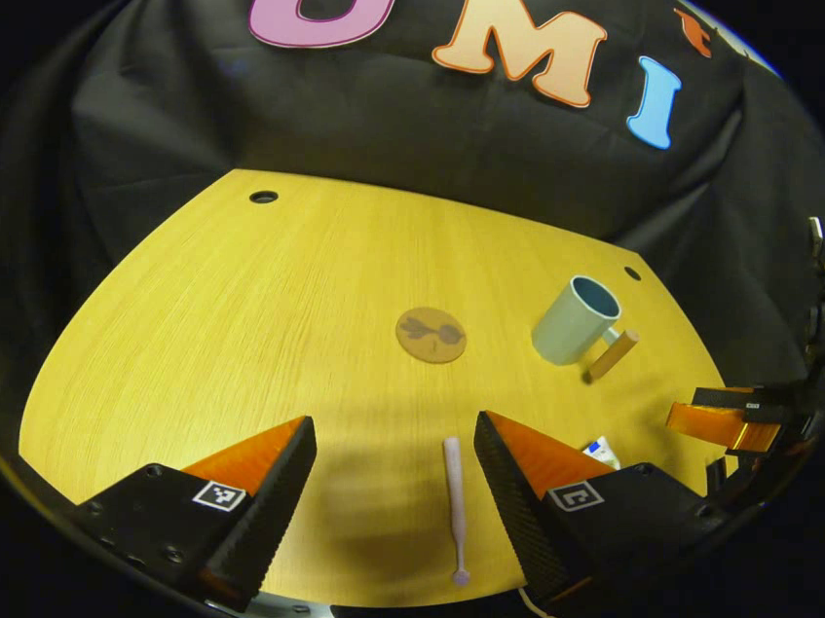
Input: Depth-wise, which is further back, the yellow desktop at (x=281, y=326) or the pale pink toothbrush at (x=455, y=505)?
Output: The yellow desktop is farther.
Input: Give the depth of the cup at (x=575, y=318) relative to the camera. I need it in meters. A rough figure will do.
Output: I'd estimate 0.30 meters.
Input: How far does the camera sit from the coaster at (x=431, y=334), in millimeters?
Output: Approximately 339 millimeters.
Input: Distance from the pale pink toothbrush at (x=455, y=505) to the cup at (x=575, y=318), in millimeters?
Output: The distance is about 240 millimeters.
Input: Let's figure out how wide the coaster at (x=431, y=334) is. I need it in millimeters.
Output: Something like 80 millimeters.
